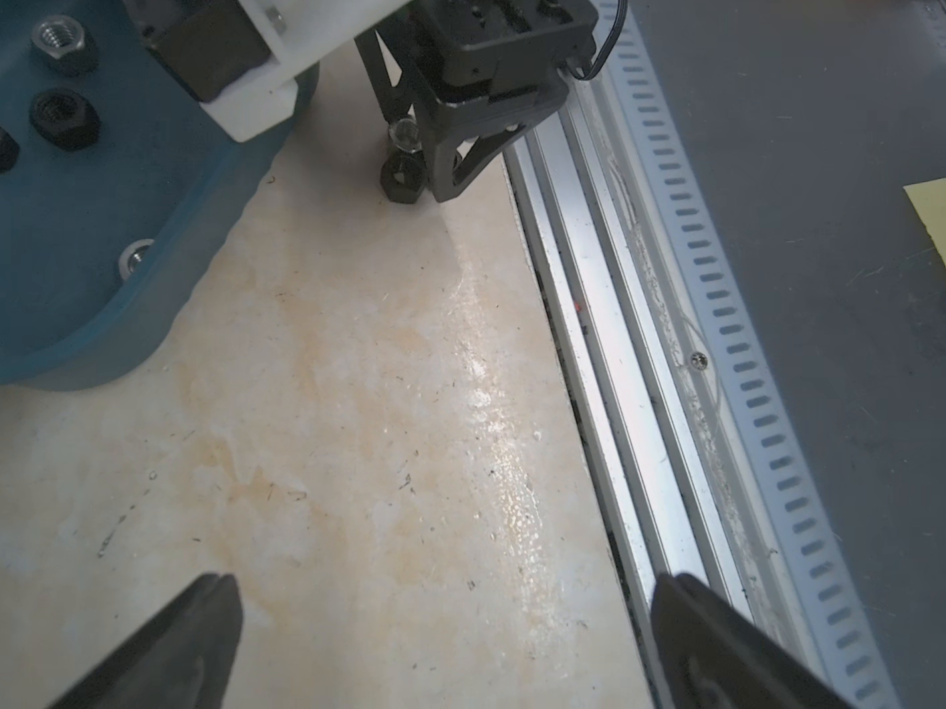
- how much sideways and how much vertical for the gripper to target the black nut located at x=63, y=114
No need to be exact.
- Left by 18 centimetres, then up by 8 centimetres
- In the wrist camera's image, what's the vertical gap between the silver nut located at x=63, y=39 and the gripper's pointing direction? No need to be exact.
- Up by 11 centimetres
- How much reach is still needed along the approach axis to get level with the black nut located at x=63, y=114? No need to be exact.
- 18 centimetres
- In the photo, does the silver nut located at x=63, y=39 appear to the left of the hand? Yes or no?
- Yes
- What distance along the pointing axis separates the jaws from the silver nut located at x=63, y=39? No need to be exact.
- 21 centimetres
